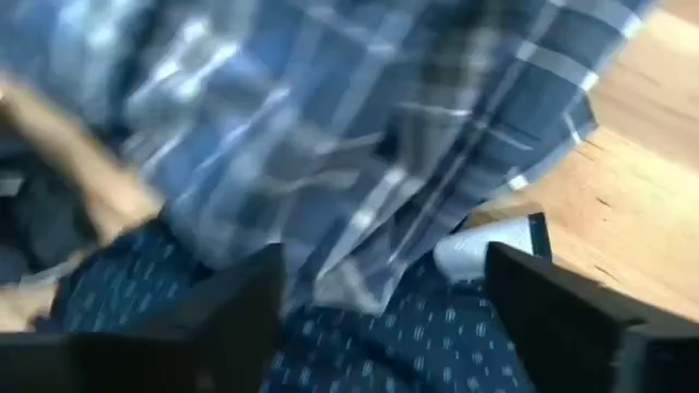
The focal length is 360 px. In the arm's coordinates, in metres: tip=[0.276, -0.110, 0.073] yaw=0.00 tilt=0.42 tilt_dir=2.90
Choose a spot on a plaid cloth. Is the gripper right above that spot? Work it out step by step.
Plaid cloth: at (363, 145)
Spot straight below the gripper: (433, 202)
Error right in the image ≈ -0.036 m
Error up in the image ≈ 0.026 m
Image right, in the arm's axes = (cos(yaw), sin(yaw)) = (cos(0.00), sin(0.00)) = (1.000, 0.000)
Image up, in the arm's axes = (-sin(yaw), cos(yaw)) = (0.000, 1.000)
Move = error right × image right + error up × image up = -0.036 × (1.000, 0.000) + 0.026 × (0.000, 1.000) = (-0.036, 0.026) m
Target = tip + move = (0.276, -0.110) + (-0.036, 0.026) = (0.240, -0.084) m
Distance to move = √((-0.036)² + 0.026²) = 0.044 m
Lined up (within 0.02 m)? 0.044 ≥ 0.02, so no
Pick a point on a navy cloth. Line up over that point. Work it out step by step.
Navy cloth: at (435, 347)
Spot straight below the gripper: (433, 202)
Error right in the image ≈ 0.007 m
Error up in the image ≈ -0.073 m
Image right, in the arm's axes = (cos(yaw), sin(yaw)) = (cos(0.00), sin(0.00)) = (1.000, 0.000)
Image up, in the arm's axes = (-sin(yaw), cos(yaw)) = (0.000, 1.000)
Move = error right × image right + error up × image up = 0.007 × (1.000, 0.000) + (-0.073) × (0.000, 1.000) = (0.007, -0.073) m
Target = tip + move = (0.276, -0.110) + (0.007, -0.073) = (0.283, -0.183) m
Distance to move = √(0.007² + (-0.073)²) = 0.073 m
Already lined up (within 0.02 m)? 0.073 ≥ 0.02, so no
